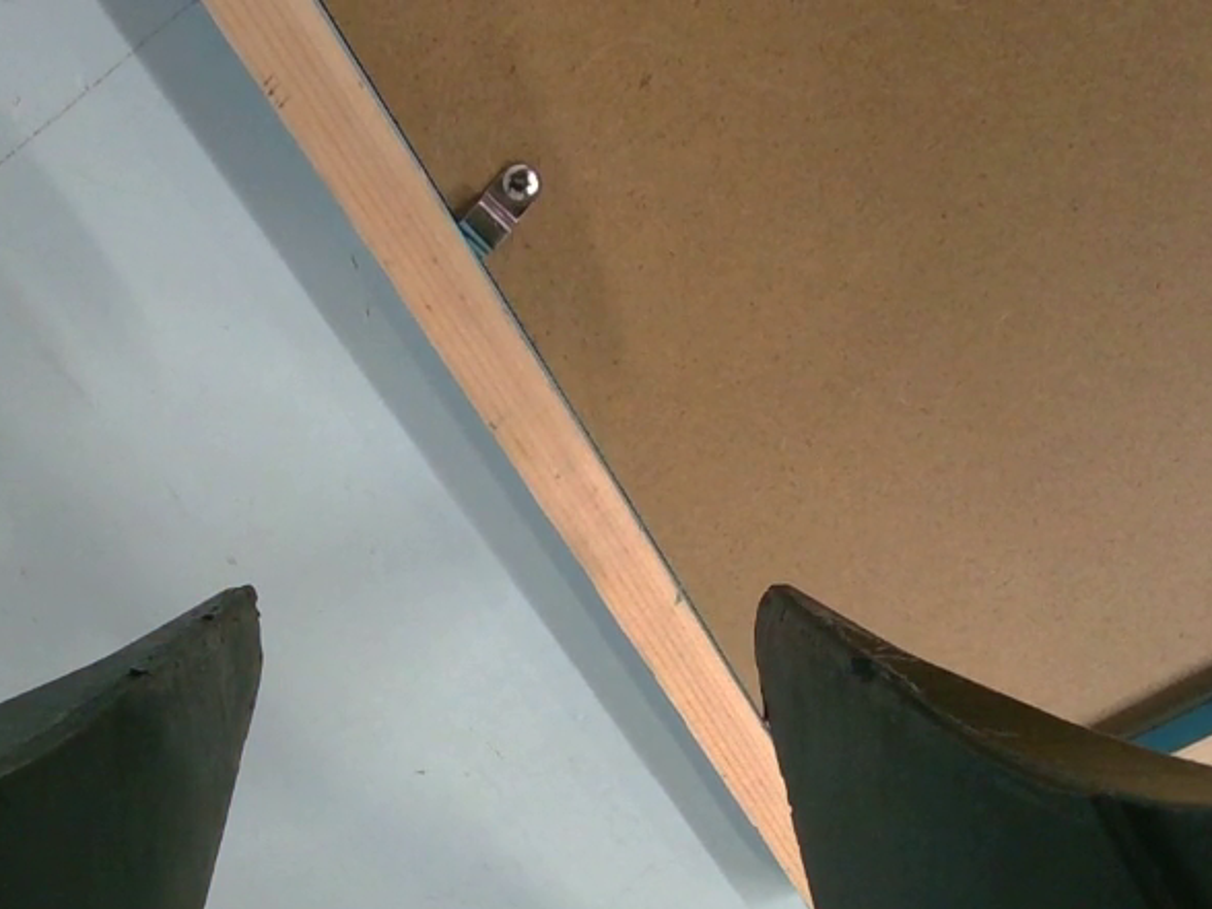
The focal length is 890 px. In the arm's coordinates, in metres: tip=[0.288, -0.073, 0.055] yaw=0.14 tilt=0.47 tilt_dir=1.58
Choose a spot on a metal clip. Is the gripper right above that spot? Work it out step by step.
Metal clip: pixel (487, 221)
Going straight down, the gripper lands at: (493, 497)
Offset right in the image ≈ -0.001 m
Offset up in the image ≈ 0.059 m
Image right, in the arm's axes = (cos(yaw), sin(yaw)) = (cos(0.14), sin(0.14)) = (0.990, 0.140)
Image up, in the arm's axes = (-sin(yaw), cos(yaw)) = (-0.140, 0.990)
Move = offset right · image right + offset up · image up = -0.001 · (0.990, 0.140) + 0.059 · (-0.140, 0.990) = (-0.009, 0.058) m
Goal = tip + move = (0.288, -0.073) + (-0.009, 0.058) = (0.279, -0.015) m
Length of the move = √((-0.009)² + 0.058²) = 0.059 m
Lined up (within 0.02 m)? 0.059 ≥ 0.02, so no
